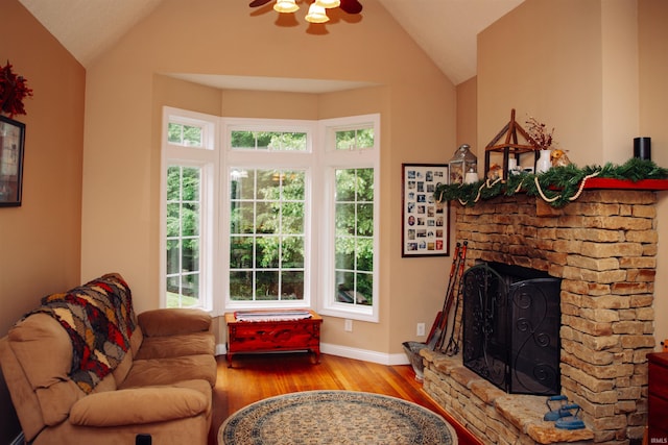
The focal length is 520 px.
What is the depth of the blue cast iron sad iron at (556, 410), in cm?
293.1
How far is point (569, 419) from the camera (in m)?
2.746
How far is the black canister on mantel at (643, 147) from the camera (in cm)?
283.8
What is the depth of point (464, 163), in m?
4.223
